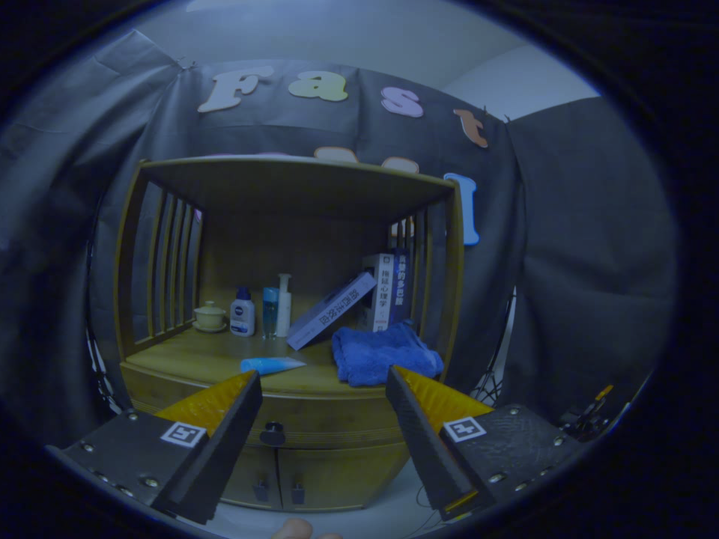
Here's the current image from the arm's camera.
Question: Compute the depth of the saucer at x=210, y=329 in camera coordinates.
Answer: 49.8 centimeters.

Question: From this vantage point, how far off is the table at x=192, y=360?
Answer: 33.3 centimeters.

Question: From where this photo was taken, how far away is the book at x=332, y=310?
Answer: 51.0 centimeters.

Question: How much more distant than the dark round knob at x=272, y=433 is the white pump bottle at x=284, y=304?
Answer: 31.4 centimeters.

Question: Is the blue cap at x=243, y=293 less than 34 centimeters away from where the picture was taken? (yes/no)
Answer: No.

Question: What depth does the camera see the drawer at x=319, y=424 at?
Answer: 30.3 centimeters.

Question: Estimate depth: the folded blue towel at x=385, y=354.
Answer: 35.9 centimeters.

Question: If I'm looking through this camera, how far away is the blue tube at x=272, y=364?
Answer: 34.8 centimeters.

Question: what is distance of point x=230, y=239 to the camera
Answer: 61.3 centimeters.

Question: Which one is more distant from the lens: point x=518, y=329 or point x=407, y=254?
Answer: Point x=518, y=329.

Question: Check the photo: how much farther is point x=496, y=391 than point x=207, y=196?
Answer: 68.8 centimeters.

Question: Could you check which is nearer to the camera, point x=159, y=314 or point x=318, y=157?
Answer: Point x=159, y=314.

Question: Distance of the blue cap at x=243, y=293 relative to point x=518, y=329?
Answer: 115.4 centimeters.

